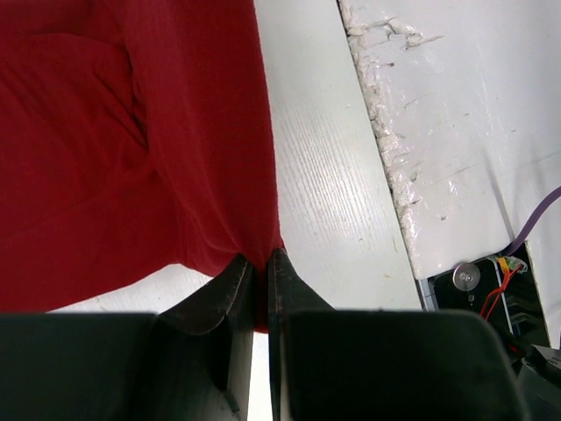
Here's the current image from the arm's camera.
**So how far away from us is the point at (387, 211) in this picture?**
~0.34m

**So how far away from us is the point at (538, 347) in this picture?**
~0.30m

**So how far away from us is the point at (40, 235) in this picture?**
~0.30m

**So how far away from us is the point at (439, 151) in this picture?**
~0.33m

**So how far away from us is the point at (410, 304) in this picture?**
~0.35m

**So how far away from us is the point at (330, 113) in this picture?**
~0.32m

